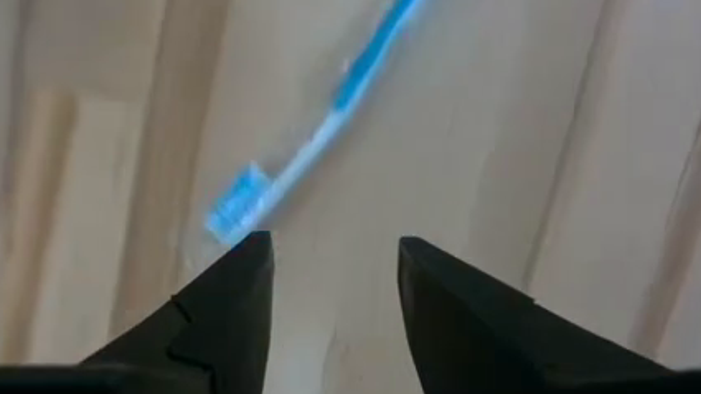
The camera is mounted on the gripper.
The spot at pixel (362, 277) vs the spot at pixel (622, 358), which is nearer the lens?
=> the spot at pixel (622, 358)
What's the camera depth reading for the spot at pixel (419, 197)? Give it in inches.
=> about 8.5 inches
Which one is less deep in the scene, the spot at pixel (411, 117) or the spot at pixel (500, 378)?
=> the spot at pixel (500, 378)
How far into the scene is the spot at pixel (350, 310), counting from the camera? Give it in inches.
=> about 8.7 inches
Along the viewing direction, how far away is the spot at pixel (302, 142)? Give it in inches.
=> about 7.9 inches
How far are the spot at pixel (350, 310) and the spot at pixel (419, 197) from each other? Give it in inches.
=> about 2.1 inches
